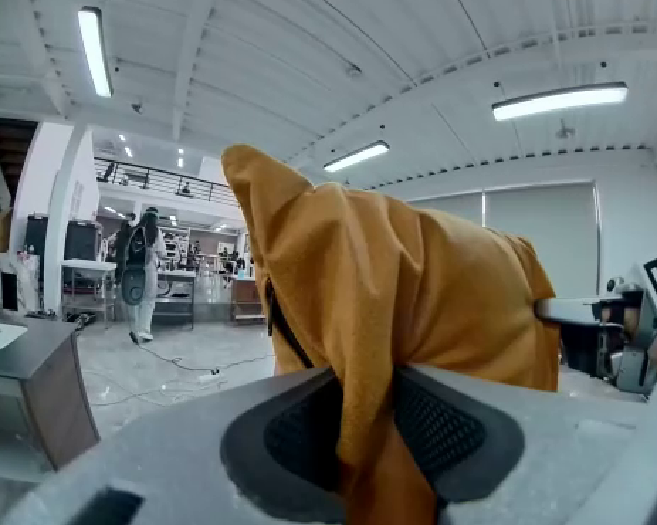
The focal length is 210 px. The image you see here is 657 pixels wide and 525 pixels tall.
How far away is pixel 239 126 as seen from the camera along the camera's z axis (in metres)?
2.798

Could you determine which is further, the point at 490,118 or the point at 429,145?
the point at 429,145

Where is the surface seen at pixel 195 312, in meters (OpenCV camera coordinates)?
(-2.107, 0.777, 3.158)

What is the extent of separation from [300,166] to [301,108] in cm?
125.6

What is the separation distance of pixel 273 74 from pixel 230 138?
1697 mm

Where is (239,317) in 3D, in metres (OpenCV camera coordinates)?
(-1.475, 0.884, 3.425)

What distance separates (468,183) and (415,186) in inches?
43.50

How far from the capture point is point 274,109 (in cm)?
239.2

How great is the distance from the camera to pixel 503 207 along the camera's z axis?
2.743m

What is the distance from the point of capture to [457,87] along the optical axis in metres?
1.374

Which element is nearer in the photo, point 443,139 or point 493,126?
point 493,126

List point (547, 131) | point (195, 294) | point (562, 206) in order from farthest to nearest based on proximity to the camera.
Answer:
point (195, 294) → point (562, 206) → point (547, 131)

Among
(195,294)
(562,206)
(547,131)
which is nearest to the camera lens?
(547,131)

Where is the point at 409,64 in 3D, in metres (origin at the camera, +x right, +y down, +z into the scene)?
(0.643, -1.792, 1.407)

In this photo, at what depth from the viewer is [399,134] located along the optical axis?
2.542 metres

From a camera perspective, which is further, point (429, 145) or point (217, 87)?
point (429, 145)

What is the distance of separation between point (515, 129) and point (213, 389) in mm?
4252

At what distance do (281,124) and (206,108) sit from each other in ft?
3.425

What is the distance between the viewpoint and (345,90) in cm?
190.9

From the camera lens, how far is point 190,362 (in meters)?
2.004

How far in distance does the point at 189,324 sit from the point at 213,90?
316.5cm

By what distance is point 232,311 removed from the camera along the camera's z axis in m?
3.461

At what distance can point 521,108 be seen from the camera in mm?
1095
